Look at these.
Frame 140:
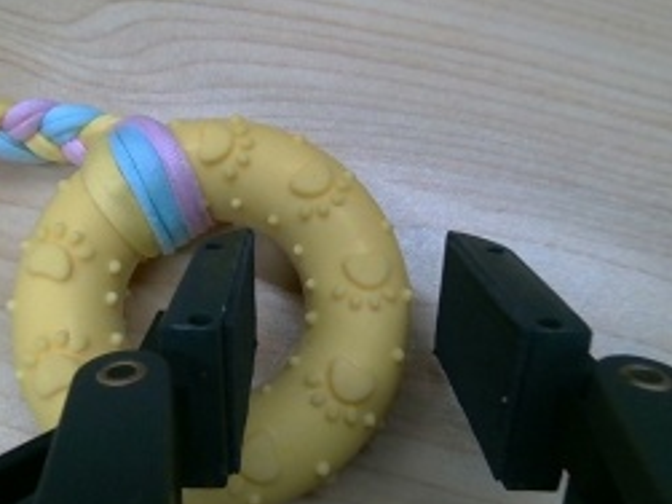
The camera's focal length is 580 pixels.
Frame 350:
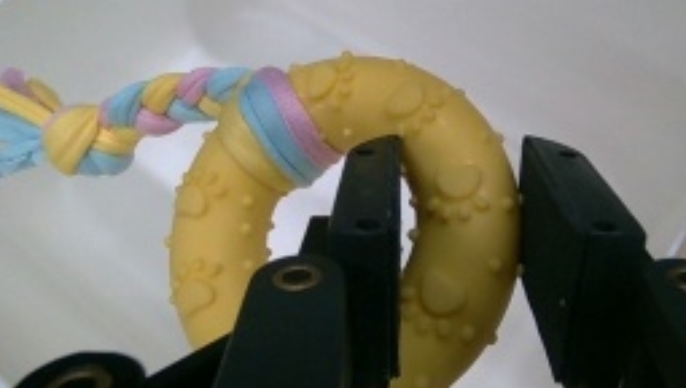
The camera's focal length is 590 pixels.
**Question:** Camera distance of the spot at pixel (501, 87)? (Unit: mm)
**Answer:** 256 mm.

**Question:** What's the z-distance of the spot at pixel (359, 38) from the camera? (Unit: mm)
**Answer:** 302 mm.

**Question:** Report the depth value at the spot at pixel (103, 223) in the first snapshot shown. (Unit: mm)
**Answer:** 102 mm.

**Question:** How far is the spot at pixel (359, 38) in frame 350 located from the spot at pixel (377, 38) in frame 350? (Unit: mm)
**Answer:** 13 mm.

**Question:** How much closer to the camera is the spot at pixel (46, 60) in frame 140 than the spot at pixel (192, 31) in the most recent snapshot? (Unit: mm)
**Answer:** 185 mm.

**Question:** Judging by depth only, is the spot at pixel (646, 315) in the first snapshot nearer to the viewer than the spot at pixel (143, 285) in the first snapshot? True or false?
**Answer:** False.

